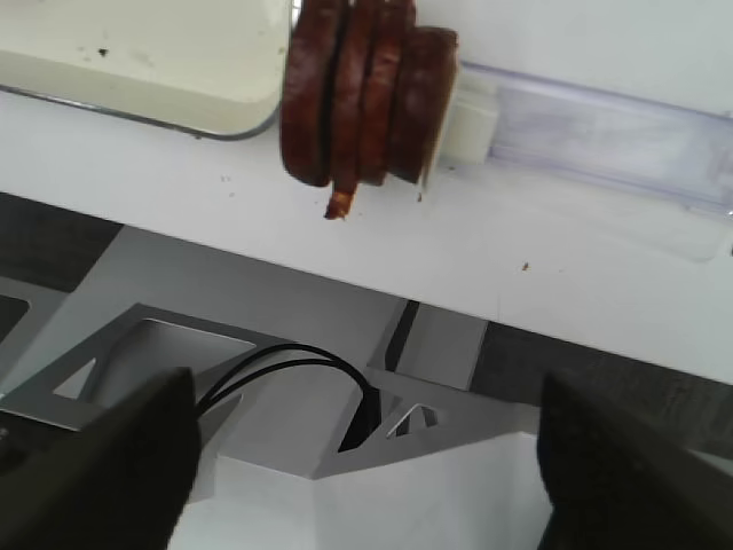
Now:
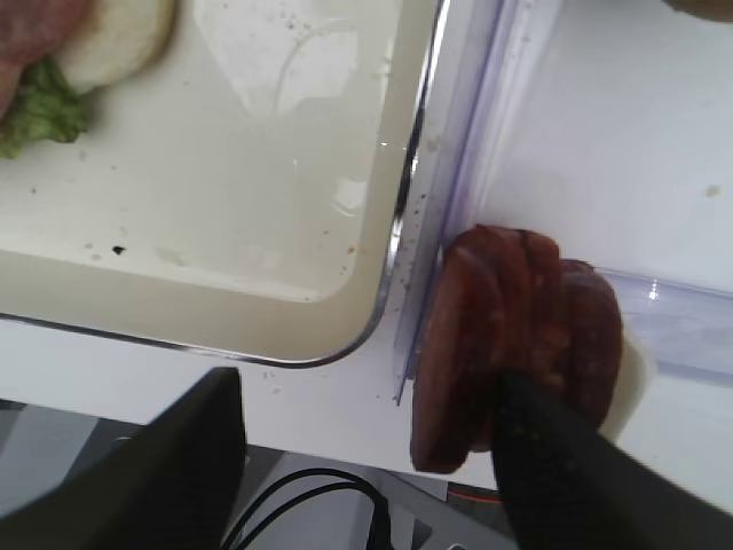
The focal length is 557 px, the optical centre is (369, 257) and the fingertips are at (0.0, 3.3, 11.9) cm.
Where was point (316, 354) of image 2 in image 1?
[243, 128]
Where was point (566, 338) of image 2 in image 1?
[398, 54]
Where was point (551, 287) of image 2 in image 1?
[394, 19]
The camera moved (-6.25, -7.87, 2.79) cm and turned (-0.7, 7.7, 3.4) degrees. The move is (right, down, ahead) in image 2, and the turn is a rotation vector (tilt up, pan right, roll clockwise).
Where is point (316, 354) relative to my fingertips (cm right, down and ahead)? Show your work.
Same point in image 1: (243, 128)
Lens distortion: small
Corrected for the turn = (243, 128) rotated by (0.7, -7.7, -3.4) degrees = (153, 126)
Parallax in y = 126 - 354 = -228 px
Pixels from centre = 126 - 257 = -131 px
Depth = (focal length · move down - pixels from centre · move ahead) / parallax = (557 · (-7.87) - (-131) · 2.79) / (-228) = (-4383.59 - (-365.49)) / (-228) = -4018.1 / (-228) = 17.6 cm
Right of the camera = (x - centre x) · depth / focal length = (316 - 369) · 17.6 / 557 = -1.7 cm
Down from the camera = (y - centre y) · depth / focal length = (354 - 257) · 17.6 / 557 = 3.1 cm
Offset = (right, down, depth) - fingertips = (-1.7, 3.1, 17.6) - (0.0, 3.3, 11.9) = (-1.7, -0.2, 5.7) cm
Between the fingers? no
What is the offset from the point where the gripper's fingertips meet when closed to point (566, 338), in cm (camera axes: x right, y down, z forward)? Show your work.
Same point in image 1: (398, 54)
Lens distortion: small
Corrected for the turn = (398, 54) rotated by (0.7, -7.7, -3.4) degrees = (311, 46)
Parallax in y = 46 - 338 = -292 px
Pixels from centre = 46 - 257 = -211 px
Depth = (focal length · move down - pixels from centre · move ahead) / parallax = (557 · (-7.87) - (-211) · 2.79) / (-292) = (-4383.59 - (-588.69)) / (-292) = -3794.9 / (-292) = 13.0 cm
Right of the camera = (x - centre x) · depth / focal length = (566 - 369) · 13.0 / 557 = 4.6 cm
Down from the camera = (y - centre y) · depth / focal length = (338 - 257) · 13.0 / 557 = 1.9 cm
Offset = (right, down, depth) - fingertips = (4.6, 1.9, 13.0) - (0.0, 3.3, 11.9) = (4.6, -1.4, 1.1) cm
Between the fingers? maybe
